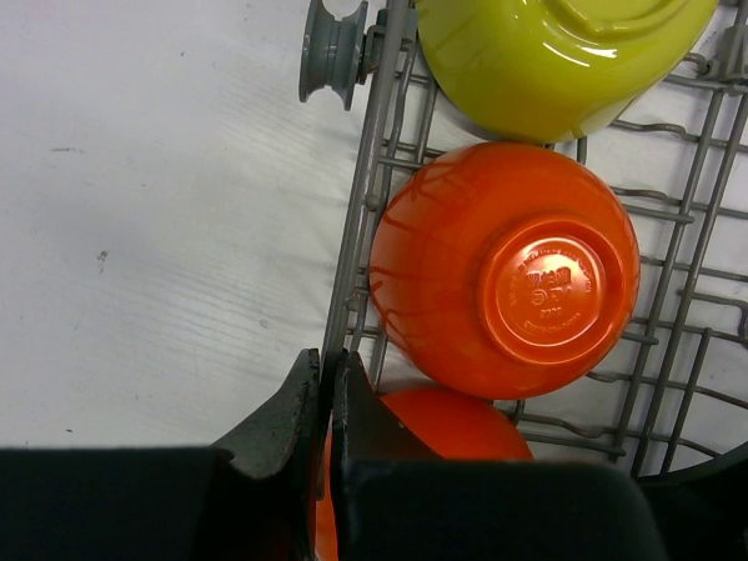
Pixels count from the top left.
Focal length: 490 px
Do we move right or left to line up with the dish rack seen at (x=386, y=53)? right
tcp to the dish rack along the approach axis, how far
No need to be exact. 5 centimeters
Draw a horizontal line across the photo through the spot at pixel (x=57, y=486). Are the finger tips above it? yes
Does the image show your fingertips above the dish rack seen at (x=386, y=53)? no
